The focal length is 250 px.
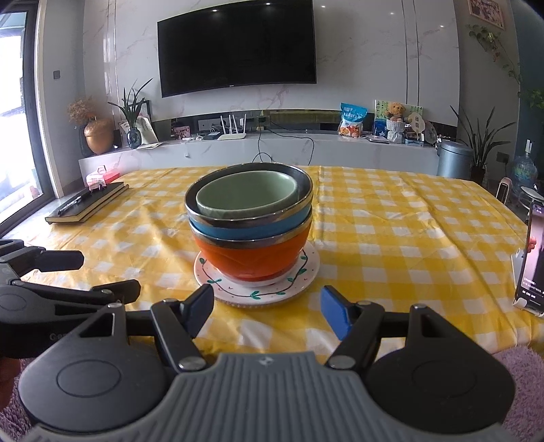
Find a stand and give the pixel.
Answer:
[516, 265]

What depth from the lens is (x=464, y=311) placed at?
20.8cm

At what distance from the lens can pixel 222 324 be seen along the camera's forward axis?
0.227m

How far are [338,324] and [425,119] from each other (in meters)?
1.979

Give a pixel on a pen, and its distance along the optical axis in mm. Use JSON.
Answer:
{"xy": [70, 204], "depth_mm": 463}

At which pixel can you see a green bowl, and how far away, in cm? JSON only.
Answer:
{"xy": [247, 196], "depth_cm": 26.6}

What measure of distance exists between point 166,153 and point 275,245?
5.921 feet

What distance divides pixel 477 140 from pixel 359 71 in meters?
1.040

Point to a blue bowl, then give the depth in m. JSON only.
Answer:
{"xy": [250, 230], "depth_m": 0.197}

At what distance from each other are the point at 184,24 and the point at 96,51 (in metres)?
1.072

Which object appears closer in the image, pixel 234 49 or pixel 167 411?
pixel 167 411

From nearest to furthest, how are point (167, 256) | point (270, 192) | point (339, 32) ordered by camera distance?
point (270, 192) < point (167, 256) < point (339, 32)

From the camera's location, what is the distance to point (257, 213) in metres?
0.195

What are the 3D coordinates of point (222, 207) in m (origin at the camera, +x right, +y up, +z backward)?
(-0.044, 0.021, -0.247)

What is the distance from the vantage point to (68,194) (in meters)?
1.942

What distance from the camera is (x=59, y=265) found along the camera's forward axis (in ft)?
0.532

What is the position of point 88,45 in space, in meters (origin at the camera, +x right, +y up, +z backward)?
(-1.770, 1.820, -1.528)

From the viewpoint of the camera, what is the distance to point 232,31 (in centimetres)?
135.6

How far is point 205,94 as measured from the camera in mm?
1710

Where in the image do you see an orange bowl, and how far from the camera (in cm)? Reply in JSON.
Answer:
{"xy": [252, 257], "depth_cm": 21.2}

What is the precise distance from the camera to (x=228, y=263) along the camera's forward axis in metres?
0.223

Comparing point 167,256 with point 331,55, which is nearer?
point 167,256
